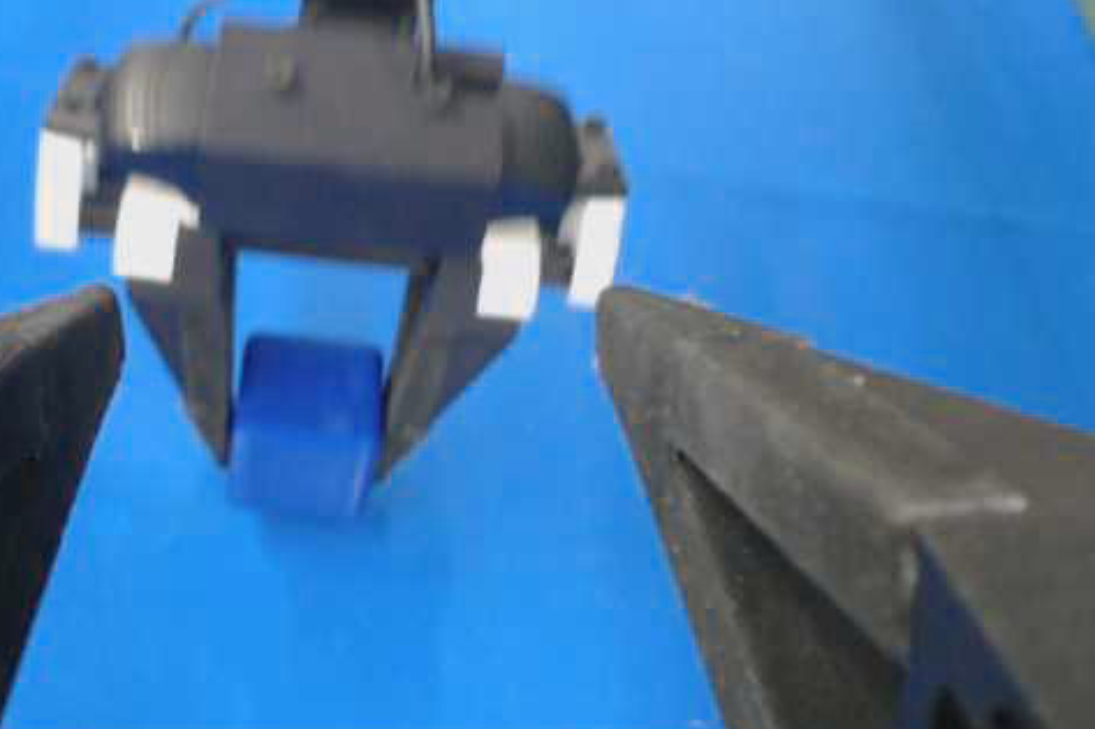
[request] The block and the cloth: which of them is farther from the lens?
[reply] The cloth.
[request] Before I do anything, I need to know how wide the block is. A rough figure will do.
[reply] Approximately 38 millimeters.
